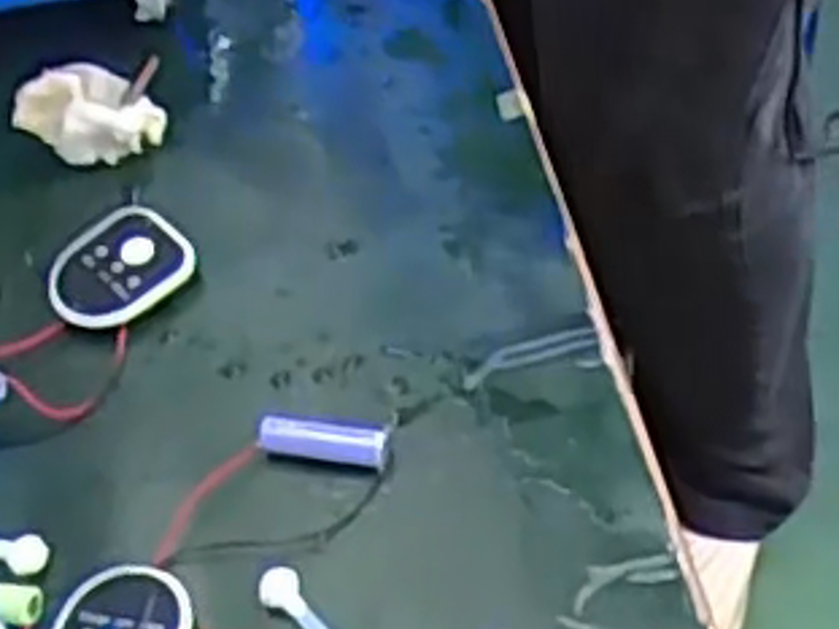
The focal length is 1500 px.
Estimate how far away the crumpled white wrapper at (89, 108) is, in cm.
71.2
